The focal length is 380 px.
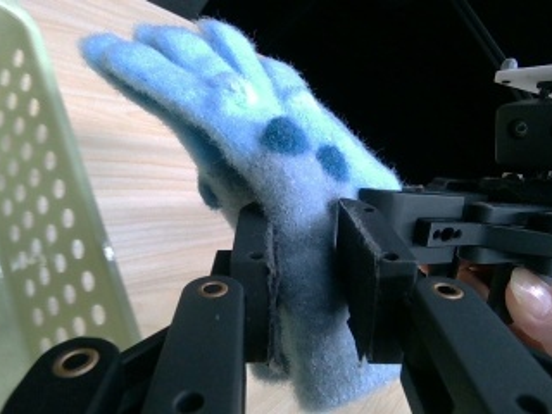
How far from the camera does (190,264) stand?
301 mm

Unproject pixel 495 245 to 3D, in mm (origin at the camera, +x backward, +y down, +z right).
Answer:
(-125, 13, 73)

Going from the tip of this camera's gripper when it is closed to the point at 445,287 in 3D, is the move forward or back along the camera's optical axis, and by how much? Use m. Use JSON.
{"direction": "back", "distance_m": 0.054}

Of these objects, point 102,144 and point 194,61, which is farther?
point 102,144

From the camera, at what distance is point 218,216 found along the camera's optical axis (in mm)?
355

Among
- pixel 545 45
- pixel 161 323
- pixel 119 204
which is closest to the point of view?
pixel 161 323

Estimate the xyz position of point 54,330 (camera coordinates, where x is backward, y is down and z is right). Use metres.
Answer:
(-0.174, 0.058, -0.104)

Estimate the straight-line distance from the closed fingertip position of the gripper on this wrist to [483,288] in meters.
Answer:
0.099

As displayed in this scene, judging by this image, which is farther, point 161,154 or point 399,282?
point 161,154

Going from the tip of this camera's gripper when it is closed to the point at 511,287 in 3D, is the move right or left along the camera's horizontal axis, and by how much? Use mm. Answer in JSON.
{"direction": "right", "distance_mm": 81}

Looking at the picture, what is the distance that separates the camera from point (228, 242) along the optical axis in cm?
34.8

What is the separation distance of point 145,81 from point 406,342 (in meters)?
0.087

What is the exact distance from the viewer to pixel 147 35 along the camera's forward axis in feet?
0.368

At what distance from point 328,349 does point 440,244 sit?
61 mm

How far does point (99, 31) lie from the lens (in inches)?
13.80

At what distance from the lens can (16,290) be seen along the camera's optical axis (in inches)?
7.54

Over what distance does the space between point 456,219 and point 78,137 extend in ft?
0.862

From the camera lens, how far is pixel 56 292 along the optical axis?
0.567 ft

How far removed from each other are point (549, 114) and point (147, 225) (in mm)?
257

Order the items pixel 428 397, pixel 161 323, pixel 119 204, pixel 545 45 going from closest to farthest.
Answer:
pixel 428 397 < pixel 161 323 < pixel 119 204 < pixel 545 45

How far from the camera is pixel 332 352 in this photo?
82 millimetres

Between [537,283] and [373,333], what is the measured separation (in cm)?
10.7

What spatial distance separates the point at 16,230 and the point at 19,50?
0.091 m

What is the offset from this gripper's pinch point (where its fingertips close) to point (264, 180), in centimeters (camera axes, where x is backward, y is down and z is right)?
(2.5, -1.4, -1.2)

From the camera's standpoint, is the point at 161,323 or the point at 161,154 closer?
the point at 161,323

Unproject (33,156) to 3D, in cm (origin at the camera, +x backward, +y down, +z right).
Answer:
(-18.1, -2.5, -11.8)

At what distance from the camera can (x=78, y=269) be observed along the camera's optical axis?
0.539 feet
